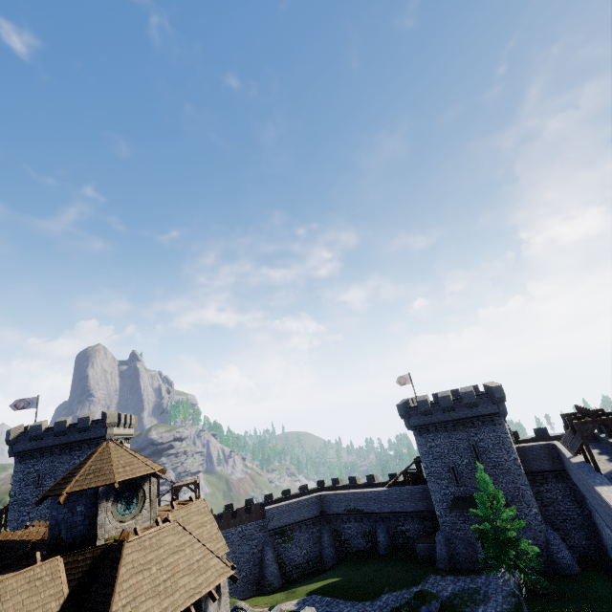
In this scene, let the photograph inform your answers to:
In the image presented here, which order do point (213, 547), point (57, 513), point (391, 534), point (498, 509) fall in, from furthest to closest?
point (391, 534) → point (498, 509) → point (213, 547) → point (57, 513)

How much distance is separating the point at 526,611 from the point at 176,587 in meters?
26.9

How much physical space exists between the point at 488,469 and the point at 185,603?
1236 inches

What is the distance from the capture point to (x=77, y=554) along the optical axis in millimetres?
15391

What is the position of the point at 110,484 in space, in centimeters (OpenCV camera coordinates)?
(-1080, 985, 1691)

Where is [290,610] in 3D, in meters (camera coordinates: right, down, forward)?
(-1.56, 30.05, 30.19)

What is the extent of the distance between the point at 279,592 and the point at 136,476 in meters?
31.9

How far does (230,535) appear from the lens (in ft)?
136

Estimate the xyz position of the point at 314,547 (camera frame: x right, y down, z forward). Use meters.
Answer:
(1.14, 33.91, 42.97)

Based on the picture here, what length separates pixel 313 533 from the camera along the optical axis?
1715 inches

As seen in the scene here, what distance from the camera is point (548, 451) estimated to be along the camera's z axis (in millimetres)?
32500

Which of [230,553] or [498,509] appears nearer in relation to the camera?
[498,509]

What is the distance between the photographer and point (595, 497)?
19.8 metres

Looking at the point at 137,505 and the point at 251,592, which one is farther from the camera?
the point at 251,592

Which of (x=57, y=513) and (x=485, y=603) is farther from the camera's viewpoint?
(x=485, y=603)

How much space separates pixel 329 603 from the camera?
30000 millimetres

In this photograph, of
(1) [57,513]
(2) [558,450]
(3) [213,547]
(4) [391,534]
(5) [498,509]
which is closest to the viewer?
(1) [57,513]

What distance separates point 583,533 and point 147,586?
39534mm

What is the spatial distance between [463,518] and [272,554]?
82.4 ft

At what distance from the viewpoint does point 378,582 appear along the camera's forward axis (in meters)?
31.9

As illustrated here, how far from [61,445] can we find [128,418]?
8.33 m

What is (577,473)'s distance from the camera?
23969 mm

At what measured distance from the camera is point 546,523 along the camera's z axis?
3130cm
